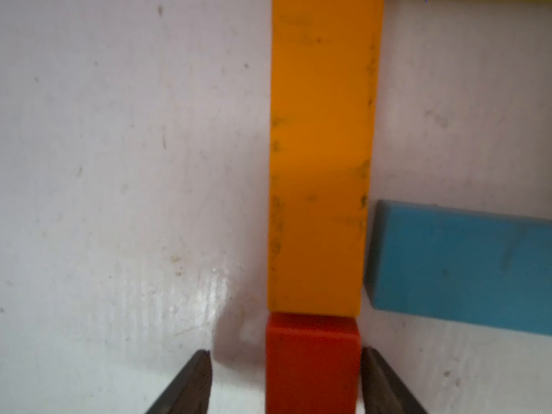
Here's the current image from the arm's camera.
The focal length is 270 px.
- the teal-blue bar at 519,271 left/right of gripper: right
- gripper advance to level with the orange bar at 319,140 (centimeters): 1.2
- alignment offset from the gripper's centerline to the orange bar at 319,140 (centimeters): right by 0.6 and up by 7.2
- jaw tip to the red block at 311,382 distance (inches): 0.5
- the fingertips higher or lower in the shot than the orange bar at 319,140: lower
